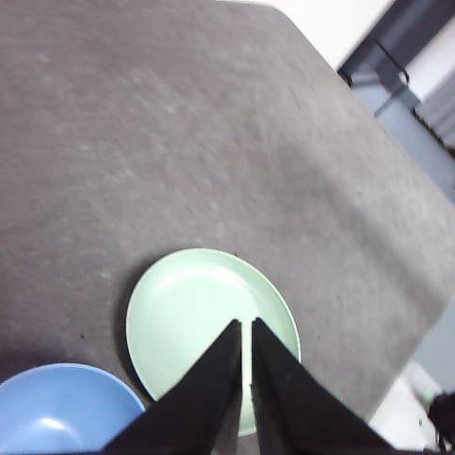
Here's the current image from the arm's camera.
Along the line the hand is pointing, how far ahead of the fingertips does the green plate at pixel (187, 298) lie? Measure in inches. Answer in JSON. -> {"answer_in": 12.2}
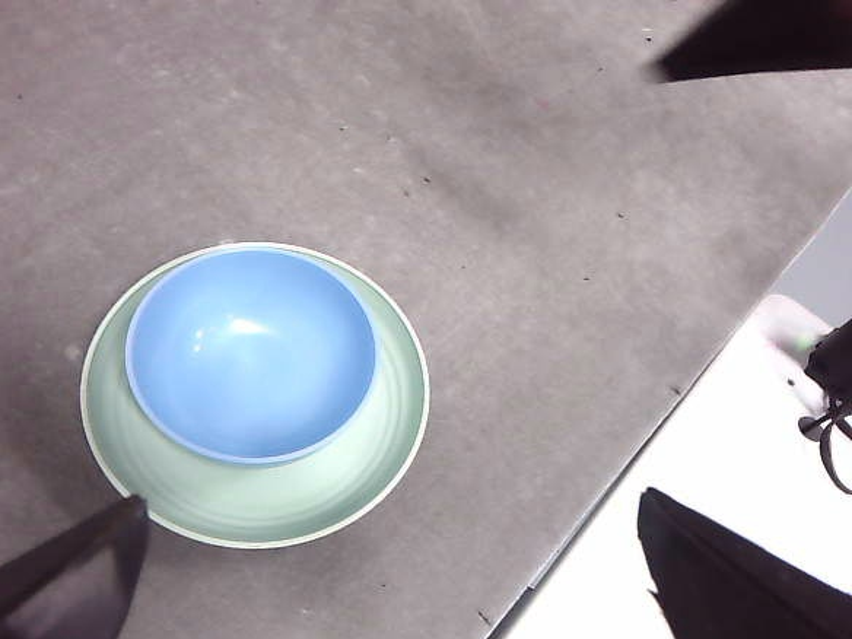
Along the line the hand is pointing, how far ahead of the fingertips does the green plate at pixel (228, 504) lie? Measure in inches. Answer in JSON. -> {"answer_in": 8.4}
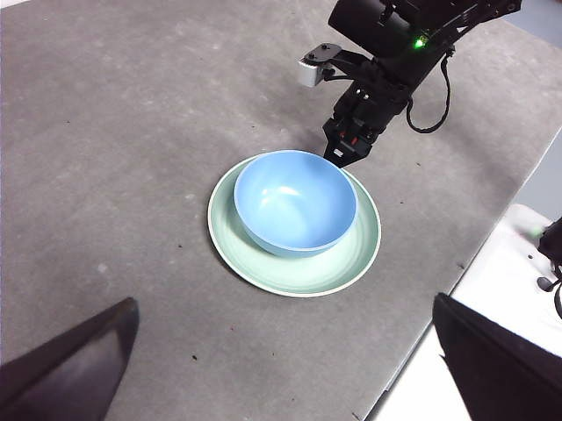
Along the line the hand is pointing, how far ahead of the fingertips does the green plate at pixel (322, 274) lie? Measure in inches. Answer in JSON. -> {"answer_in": 11.1}
